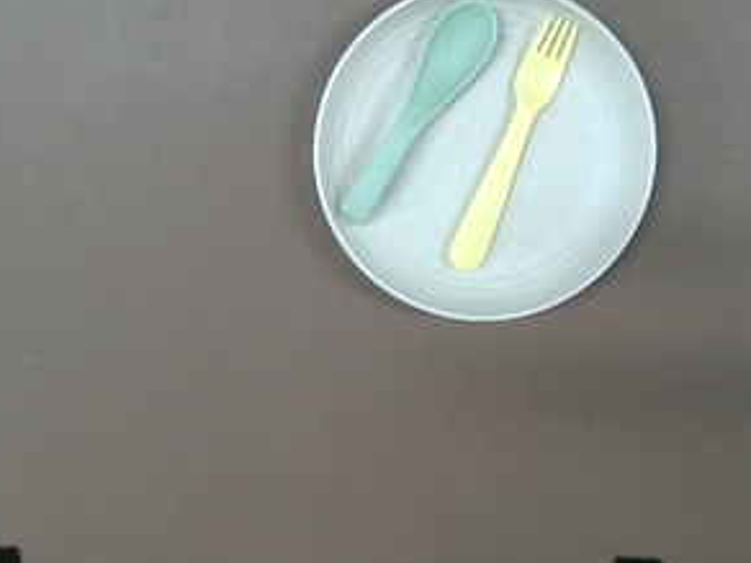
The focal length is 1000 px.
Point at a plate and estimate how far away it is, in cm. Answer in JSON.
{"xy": [587, 178], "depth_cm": 59.2}
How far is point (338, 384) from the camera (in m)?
0.61
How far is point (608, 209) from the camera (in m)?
0.59
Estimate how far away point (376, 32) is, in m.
0.58
